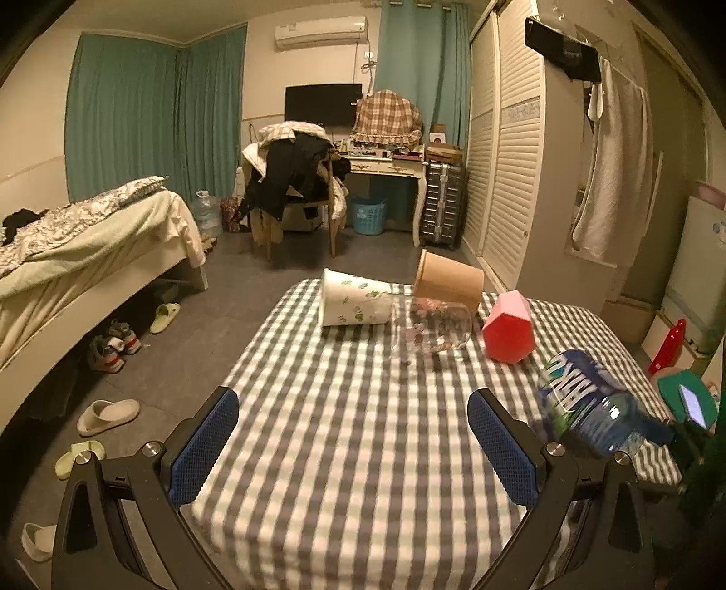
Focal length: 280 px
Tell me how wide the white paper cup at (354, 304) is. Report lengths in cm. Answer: 5.7 centimetres
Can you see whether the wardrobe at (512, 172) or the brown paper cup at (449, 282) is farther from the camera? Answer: the wardrobe
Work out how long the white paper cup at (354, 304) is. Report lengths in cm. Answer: 8.5 centimetres
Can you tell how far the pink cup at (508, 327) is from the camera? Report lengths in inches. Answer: 10.8 inches
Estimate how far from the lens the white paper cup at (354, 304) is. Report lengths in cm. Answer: 31.5 centimetres
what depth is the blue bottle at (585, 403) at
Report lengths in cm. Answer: 13.7 centimetres
